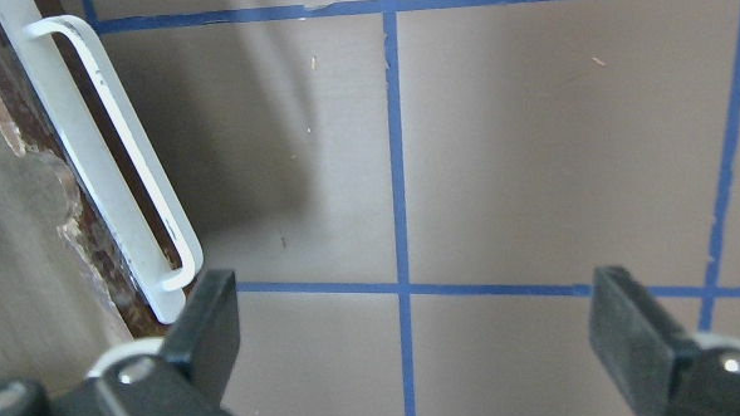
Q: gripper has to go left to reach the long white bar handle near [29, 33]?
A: yes
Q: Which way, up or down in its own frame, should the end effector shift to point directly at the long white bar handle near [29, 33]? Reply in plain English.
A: To aim directly at the long white bar handle near [29, 33], the end effector must shift, in its own frame, up.
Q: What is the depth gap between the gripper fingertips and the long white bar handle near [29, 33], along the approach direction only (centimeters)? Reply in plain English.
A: The fingertips would come level with the long white bar handle near [29, 33] after a forward move of 15.4 cm.
